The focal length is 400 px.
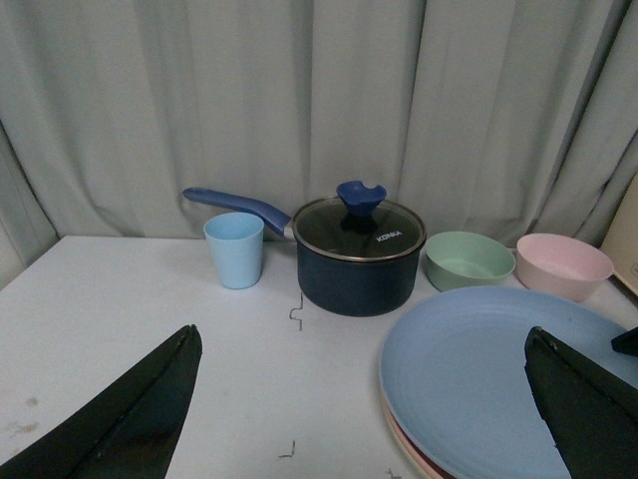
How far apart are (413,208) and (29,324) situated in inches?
20.80

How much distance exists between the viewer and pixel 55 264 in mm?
585

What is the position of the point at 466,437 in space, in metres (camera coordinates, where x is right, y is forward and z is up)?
(0.128, 0.345, -0.168)

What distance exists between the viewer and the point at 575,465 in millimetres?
83

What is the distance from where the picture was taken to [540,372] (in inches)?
3.66

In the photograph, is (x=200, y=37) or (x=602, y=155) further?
(x=602, y=155)

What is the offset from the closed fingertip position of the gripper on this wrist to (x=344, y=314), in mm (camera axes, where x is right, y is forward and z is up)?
(23, 401, -66)

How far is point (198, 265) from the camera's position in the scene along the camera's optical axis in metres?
0.590

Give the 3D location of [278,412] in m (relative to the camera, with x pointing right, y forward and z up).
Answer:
(-0.039, 0.379, -0.159)

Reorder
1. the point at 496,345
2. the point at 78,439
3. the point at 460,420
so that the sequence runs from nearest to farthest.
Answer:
1. the point at 78,439
2. the point at 460,420
3. the point at 496,345

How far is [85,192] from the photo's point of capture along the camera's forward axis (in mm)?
592

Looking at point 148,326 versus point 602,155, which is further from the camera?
point 602,155

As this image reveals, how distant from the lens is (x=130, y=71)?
0.480m

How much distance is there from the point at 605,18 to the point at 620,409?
0.549m

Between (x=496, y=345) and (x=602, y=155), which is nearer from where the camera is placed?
(x=496, y=345)

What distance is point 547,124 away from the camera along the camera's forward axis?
1.714ft

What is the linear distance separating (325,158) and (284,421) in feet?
1.111

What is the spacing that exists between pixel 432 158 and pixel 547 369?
1.595 ft

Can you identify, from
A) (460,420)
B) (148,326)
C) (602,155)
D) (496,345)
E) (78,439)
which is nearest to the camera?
(78,439)

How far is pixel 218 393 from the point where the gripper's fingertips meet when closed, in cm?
33.8

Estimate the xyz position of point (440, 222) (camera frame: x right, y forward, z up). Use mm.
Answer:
(185, 610, 36)

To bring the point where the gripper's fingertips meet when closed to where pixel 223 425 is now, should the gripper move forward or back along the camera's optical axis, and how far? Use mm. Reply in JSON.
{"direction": "forward", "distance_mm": 264}

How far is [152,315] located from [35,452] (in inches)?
18.47

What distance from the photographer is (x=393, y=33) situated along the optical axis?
0.458m

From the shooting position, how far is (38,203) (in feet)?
1.965

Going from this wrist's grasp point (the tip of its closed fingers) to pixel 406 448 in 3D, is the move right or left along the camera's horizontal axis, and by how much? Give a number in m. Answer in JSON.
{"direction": "right", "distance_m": 0.062}

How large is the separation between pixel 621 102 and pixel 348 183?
0.354 meters
